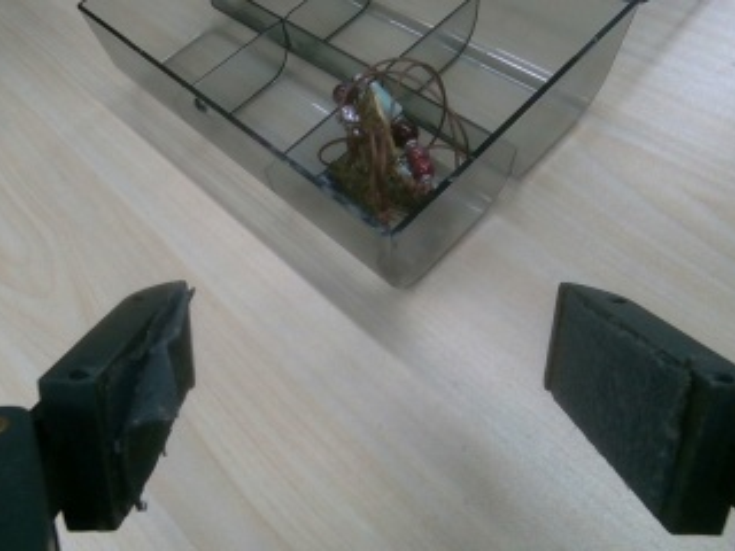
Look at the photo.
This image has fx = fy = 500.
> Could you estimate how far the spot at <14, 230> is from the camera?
0.207 m
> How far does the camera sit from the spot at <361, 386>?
0.163 m
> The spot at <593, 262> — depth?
0.177 m
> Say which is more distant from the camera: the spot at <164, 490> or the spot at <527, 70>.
the spot at <527, 70>
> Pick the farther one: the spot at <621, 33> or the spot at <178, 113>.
the spot at <178, 113>
